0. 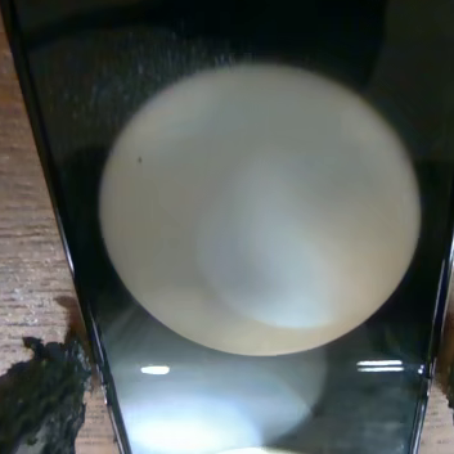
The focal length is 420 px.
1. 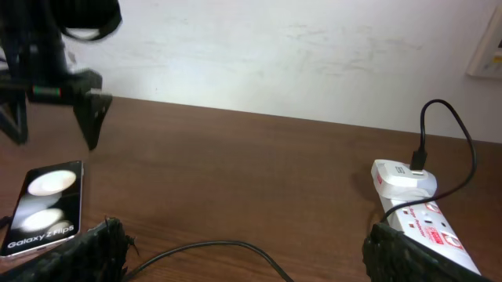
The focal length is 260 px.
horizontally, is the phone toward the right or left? Left.
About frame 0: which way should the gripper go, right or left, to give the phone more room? Right.
